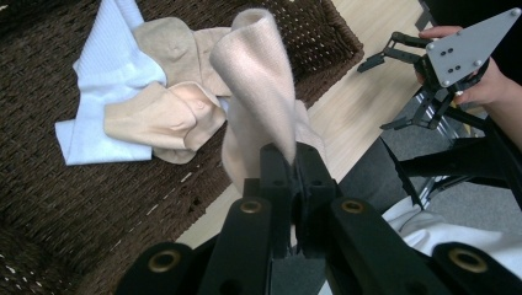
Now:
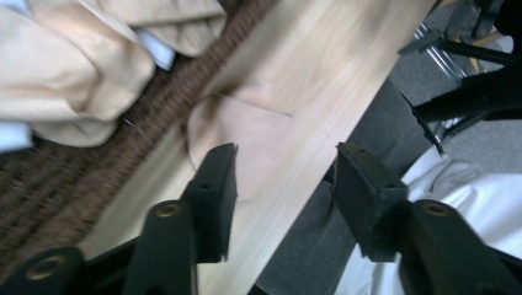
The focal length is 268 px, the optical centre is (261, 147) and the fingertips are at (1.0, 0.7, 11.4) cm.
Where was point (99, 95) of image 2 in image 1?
[189, 133]
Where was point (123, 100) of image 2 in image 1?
[204, 139]
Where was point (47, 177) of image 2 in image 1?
[150, 179]
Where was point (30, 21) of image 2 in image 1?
[169, 92]
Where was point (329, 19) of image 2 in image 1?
[338, 98]
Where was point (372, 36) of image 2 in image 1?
[367, 112]
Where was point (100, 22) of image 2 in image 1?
[203, 94]
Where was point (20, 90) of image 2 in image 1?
[156, 129]
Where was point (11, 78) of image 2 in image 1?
[153, 121]
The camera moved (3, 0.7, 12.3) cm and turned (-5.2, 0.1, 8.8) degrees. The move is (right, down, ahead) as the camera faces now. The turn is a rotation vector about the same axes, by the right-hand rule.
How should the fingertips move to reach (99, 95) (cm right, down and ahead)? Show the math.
In image 1: (189, 133)
Lens distortion: small
Without the rotation = (189, 133) rotated by (5.2, -0.1, -8.8) degrees = (185, 120)
Shift in x = 185 - 99 = 86 px
Pixels from centre = 185 - 261 = -76 px
Depth = (focal length * move right - pixels from centre * move ahead) / shift = (268 * 3 - (-76) * 12.3) / 86 = (804 - (-934.8)) / 86 = 1738.8 / 86 = 20.2 cm
Right of the camera = (x - centre x) * depth / focal length = (99 - 261) * 20.2 / 268 = -12.2 cm
Down from the camera = (y - centre y) * depth / focal length = (95 - 147) * 20.2 / 268 = -3.9 cm
Offset = (right, down, depth) - fingertips = (-12.2, -3.9, 20.2) - (1.0, 0.7, 11.4) = (-13.2, -4.6, 8.8) cm
Between the fingers? no
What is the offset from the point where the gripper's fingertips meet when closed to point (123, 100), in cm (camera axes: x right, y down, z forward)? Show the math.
In image 1: (204, 139)
Lens distortion: small
Without the rotation = (204, 139) rotated by (5.2, -0.1, -8.8) degrees = (201, 124)
Shift in x = 201 - 123 = 78 px
Pixels from centre = 201 - 261 = -60 px
Depth = (focal length * move right - pixels from centre * move ahead) / shift = (268 * 3 - (-60) * 12.3) / 78 = (804 - (-738)) / 78 = 1542 / 78 = 19.8 cm
Right of the camera = (x - centre x) * depth / focal length = (123 - 261) * 19.8 / 268 = -10.2 cm
Down from the camera = (y - centre y) * depth / focal length = (100 - 147) * 19.8 / 268 = -3.5 cm
Offset = (right, down, depth) - fingertips = (-10.2, -3.5, 19.8) - (1.0, 0.7, 11.4) = (-11.2, -4.2, 8.4) cm
Between the fingers? no
